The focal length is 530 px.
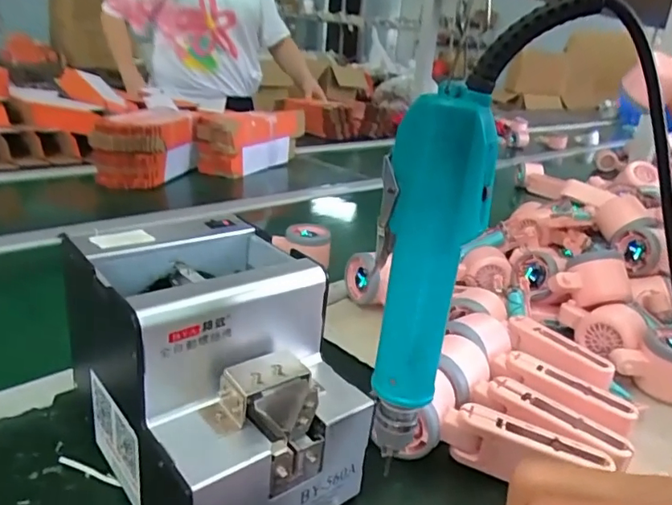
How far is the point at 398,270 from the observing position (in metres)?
0.259

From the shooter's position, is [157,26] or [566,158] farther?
[566,158]

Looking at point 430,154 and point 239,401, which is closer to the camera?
point 430,154

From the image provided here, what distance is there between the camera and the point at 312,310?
0.340 metres

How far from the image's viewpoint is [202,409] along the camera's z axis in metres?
0.299

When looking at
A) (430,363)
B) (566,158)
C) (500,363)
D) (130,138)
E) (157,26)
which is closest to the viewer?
(430,363)

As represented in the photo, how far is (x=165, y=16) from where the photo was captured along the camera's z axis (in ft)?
4.858

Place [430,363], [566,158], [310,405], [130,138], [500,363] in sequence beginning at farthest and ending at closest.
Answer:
[566,158] → [130,138] → [500,363] → [310,405] → [430,363]

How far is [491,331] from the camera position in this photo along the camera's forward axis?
0.486 metres

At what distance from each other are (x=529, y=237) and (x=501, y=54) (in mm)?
490

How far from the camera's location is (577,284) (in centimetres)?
55.5

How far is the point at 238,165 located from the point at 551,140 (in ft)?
4.036

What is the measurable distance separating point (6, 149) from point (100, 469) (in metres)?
0.883

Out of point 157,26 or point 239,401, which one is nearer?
point 239,401

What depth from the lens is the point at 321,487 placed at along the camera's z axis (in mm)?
318

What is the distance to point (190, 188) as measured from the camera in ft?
3.480

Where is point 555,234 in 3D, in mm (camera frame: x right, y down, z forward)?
(286, -24, 694)

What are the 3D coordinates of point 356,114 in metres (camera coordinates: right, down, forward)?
(0.065, -0.434, 1.679)

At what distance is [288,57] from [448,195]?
164.5 centimetres

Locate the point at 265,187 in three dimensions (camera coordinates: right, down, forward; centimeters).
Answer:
(-15.4, -14.2, 116.9)

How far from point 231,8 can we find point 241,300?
1.445 m

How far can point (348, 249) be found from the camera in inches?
44.77

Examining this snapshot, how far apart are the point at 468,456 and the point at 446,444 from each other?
17 mm
